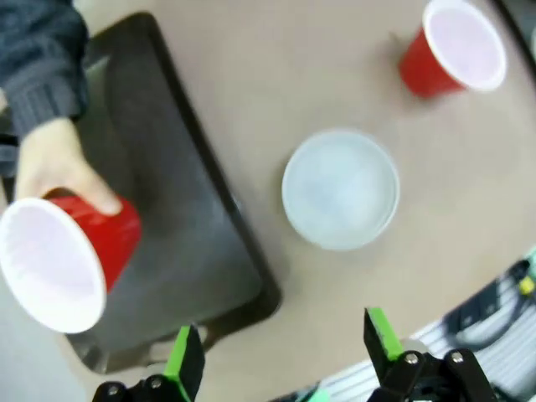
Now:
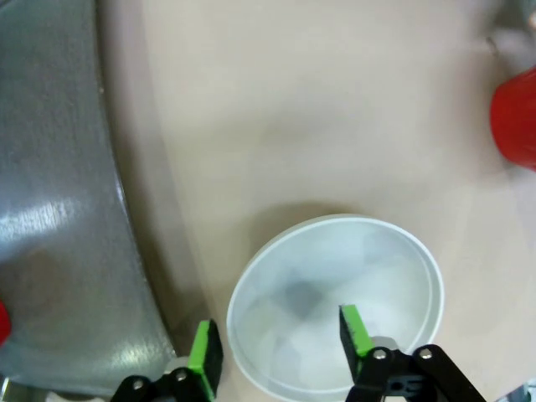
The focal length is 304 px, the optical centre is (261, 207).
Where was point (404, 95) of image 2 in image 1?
[340, 79]
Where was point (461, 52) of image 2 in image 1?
[369, 46]
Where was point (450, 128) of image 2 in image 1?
[373, 89]
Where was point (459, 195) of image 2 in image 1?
[392, 125]
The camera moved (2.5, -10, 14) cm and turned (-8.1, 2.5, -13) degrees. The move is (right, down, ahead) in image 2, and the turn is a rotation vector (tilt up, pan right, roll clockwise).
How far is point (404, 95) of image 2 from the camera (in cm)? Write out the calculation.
Match in image 1: (340, 79)
Lens distortion: too large to triangulate
Depth by eye ≈ 16.7 cm
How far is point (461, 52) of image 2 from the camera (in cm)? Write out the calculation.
Match in image 1: (369, 46)
Lens distortion: too large to triangulate
Depth by eye ≈ 16.3 cm
